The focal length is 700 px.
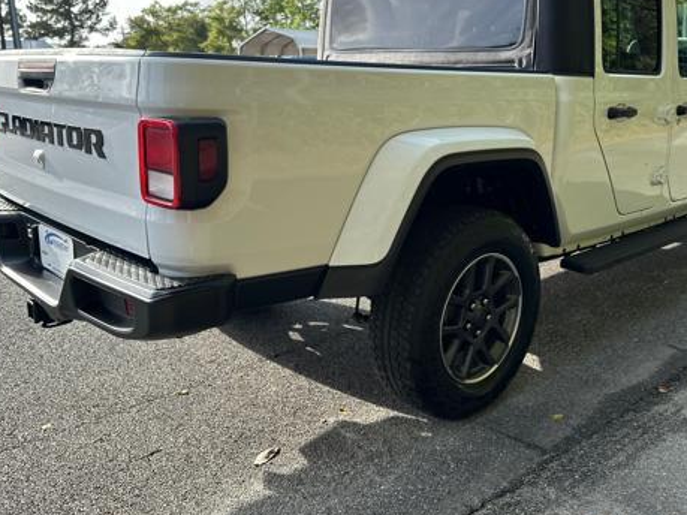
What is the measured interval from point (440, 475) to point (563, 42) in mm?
2029

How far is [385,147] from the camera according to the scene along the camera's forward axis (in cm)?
251

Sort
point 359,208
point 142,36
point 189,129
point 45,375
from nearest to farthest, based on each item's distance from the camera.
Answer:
point 189,129, point 359,208, point 45,375, point 142,36

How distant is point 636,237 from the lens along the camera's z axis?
4061 millimetres

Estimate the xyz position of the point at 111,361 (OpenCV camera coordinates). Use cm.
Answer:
(-120, 54, 370)

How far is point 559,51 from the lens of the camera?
3.23m

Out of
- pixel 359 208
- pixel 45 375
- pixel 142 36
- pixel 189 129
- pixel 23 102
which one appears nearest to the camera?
pixel 189 129

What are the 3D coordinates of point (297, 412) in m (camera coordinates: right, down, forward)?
(-0.21, 0.69, 3.18)

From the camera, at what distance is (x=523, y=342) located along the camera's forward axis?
3229 millimetres

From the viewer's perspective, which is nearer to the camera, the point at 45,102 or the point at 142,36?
the point at 45,102

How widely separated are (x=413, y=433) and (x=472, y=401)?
29cm

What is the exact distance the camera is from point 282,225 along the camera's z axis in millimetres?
2321

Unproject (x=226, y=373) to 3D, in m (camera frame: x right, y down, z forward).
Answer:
(-0.59, 0.58, 3.58)

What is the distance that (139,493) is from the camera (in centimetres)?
260

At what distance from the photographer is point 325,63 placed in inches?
89.6

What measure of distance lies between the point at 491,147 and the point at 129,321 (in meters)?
1.51

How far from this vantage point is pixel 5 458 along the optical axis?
2.82 m

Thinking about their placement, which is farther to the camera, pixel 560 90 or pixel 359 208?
pixel 560 90

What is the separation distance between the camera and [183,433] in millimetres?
3010

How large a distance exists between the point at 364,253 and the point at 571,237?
4.73ft

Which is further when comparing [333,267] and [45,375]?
[45,375]

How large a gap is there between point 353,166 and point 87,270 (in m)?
0.97

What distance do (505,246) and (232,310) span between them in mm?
1294
